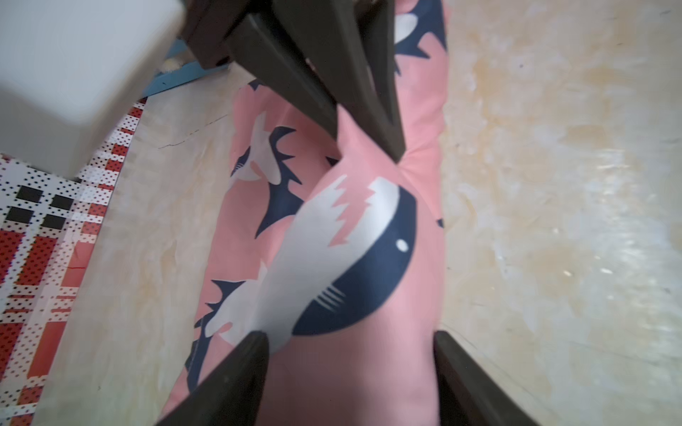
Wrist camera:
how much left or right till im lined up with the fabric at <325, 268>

left 0.007 m

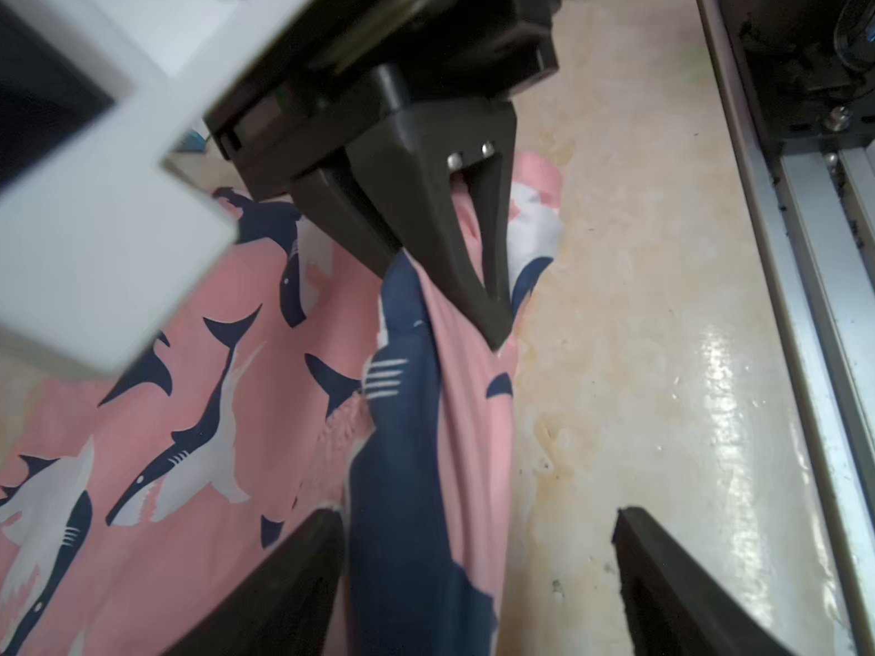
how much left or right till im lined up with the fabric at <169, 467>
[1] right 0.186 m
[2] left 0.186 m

[2] left 0.186 m

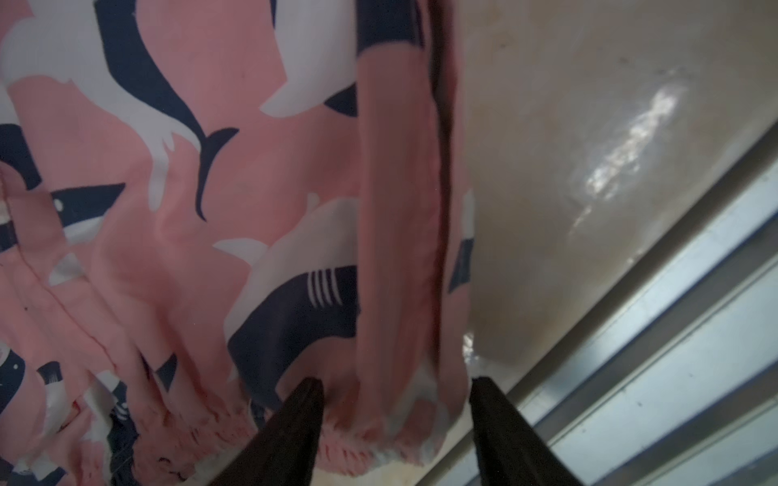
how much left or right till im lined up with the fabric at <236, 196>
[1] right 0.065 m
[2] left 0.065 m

[2] left 0.065 m

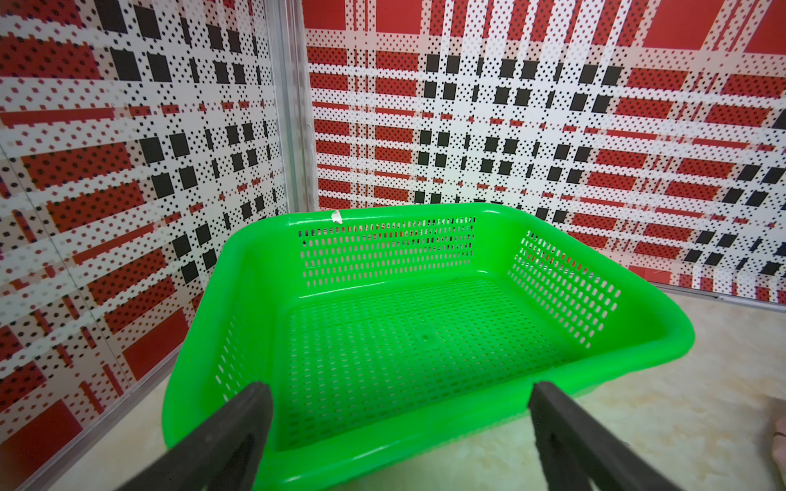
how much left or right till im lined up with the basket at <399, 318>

right 0.005 m

